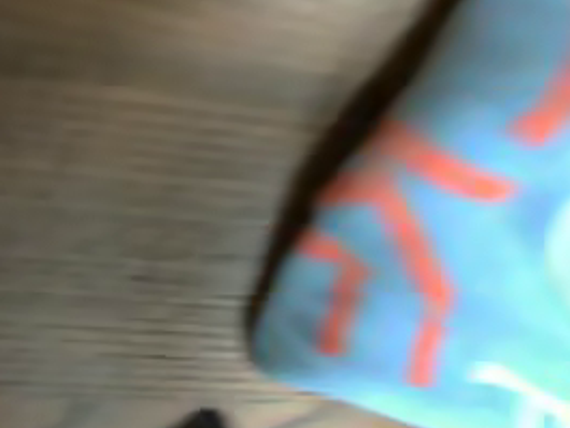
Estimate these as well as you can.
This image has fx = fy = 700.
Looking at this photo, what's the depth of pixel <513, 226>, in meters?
0.141
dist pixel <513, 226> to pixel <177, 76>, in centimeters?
7.9
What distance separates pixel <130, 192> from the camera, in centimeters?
16.7
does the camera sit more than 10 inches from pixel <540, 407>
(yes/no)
no
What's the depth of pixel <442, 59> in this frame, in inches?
5.6
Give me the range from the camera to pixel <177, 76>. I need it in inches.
6.1
